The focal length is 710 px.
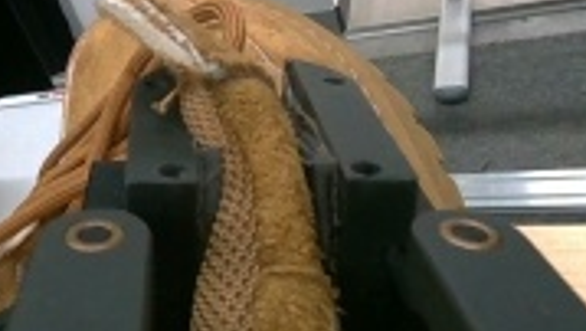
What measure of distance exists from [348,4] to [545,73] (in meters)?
0.558

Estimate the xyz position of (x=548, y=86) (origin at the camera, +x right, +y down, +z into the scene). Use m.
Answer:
(0.503, -0.163, 1.516)

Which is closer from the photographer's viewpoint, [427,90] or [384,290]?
[384,290]

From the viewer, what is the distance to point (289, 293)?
0.259 ft

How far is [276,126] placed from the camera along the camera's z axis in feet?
0.312

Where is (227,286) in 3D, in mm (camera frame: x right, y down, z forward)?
(-7, 13, 80)

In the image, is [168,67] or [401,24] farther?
[401,24]

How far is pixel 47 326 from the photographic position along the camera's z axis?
60 millimetres

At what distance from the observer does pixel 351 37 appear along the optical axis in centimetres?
181.0

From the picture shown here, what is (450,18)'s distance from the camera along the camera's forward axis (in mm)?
1700

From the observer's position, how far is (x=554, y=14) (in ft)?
5.490

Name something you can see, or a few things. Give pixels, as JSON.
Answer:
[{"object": "mesh-lined collar", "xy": [247, 211]}]

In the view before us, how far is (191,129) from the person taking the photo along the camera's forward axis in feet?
0.305

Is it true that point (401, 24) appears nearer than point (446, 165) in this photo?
No

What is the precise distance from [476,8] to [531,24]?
0.477 ft

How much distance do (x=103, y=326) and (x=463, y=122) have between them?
1485 millimetres

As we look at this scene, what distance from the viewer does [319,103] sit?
9.5 centimetres
